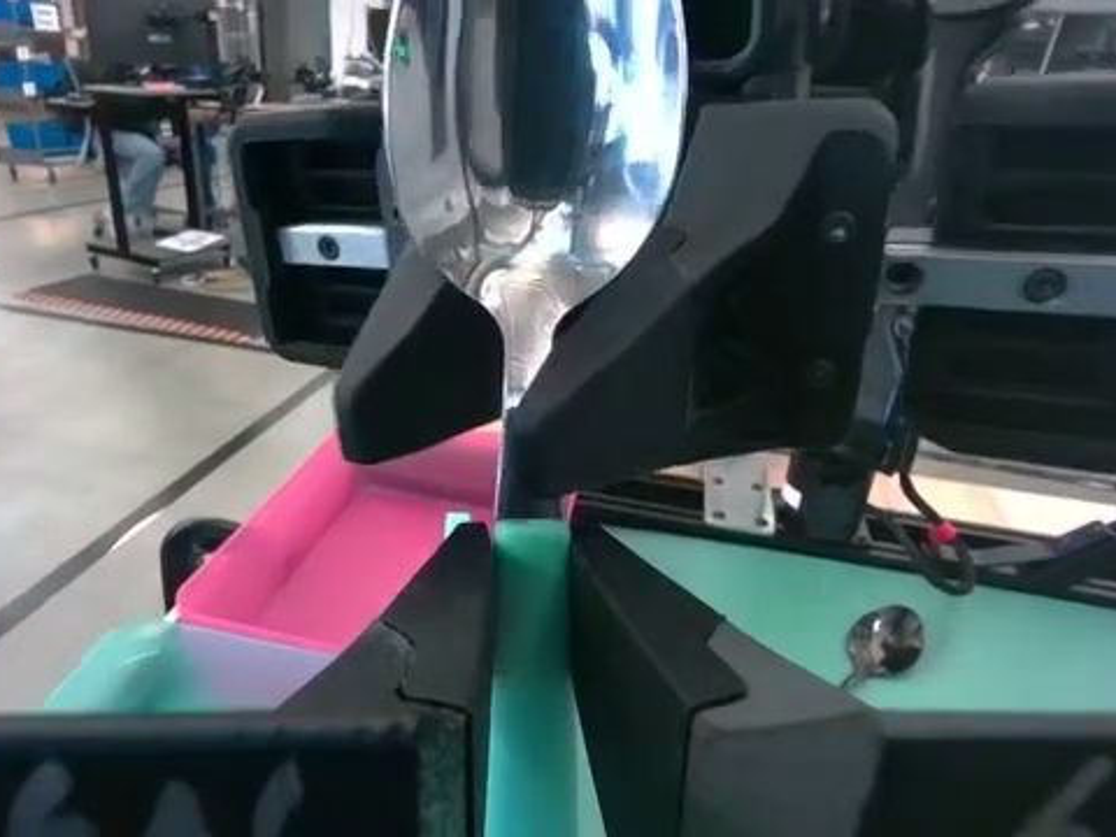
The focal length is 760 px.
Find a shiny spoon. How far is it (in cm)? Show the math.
Position in the image: (884, 640)
Endpoints: (847, 654), (924, 630)
Size in pixels = √((924 - 847)² + (654 - 630)²) = 81 px
True size ≈ 4.9 cm
Depth = focal length × true size / size in pixels = 760 × 4.9 / 81 = 46.0 cm
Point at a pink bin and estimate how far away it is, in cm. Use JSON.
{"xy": [331, 547], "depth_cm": 53.5}
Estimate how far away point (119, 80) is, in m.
3.785
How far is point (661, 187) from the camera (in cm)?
10.2
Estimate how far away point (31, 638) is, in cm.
165.8
